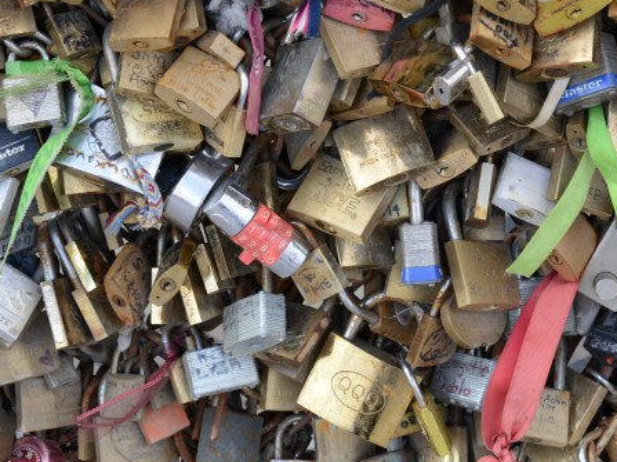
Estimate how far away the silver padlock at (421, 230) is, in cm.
212.7
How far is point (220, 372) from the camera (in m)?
2.258
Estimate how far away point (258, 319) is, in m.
2.158
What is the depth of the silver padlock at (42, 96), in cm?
211.5
